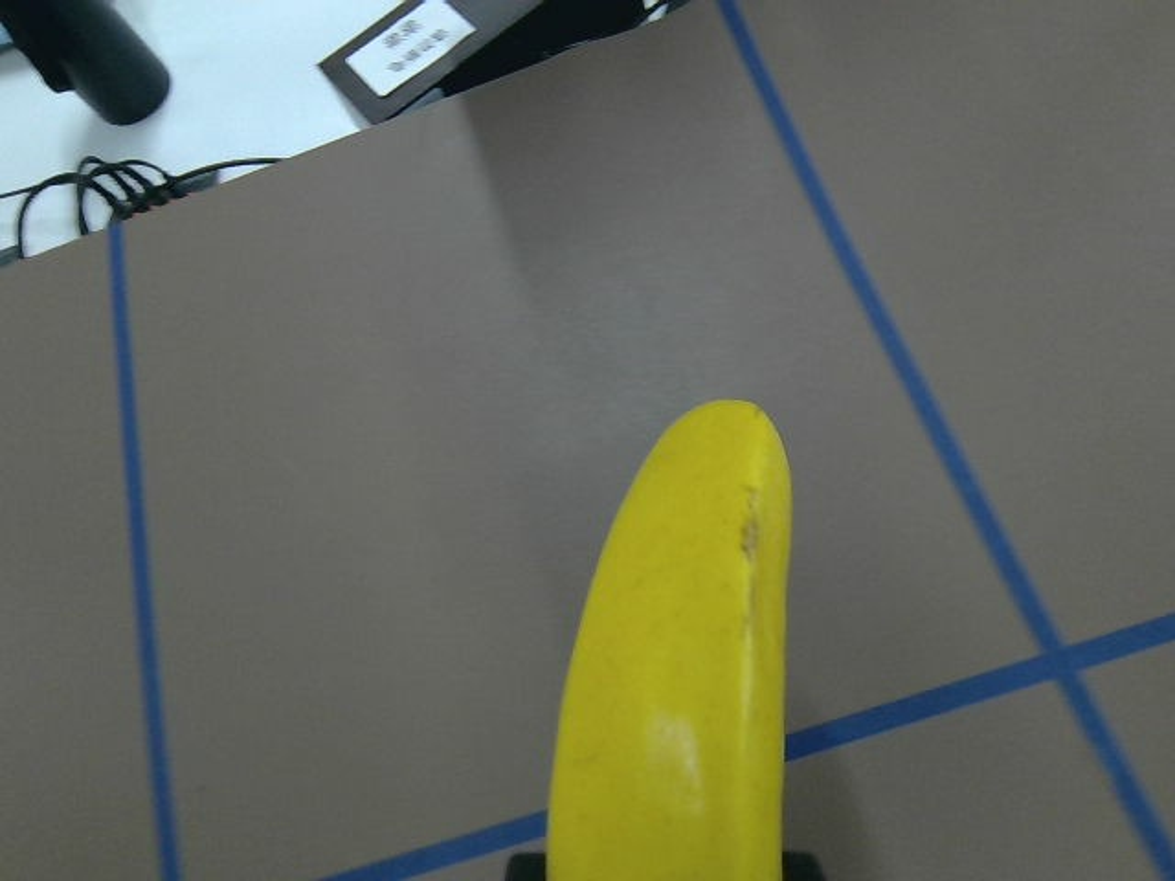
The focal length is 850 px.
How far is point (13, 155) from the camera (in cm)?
83.0
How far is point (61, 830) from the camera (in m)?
0.453
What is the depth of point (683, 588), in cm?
13.9
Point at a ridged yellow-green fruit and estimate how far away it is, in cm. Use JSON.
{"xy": [667, 780], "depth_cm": 11.9}
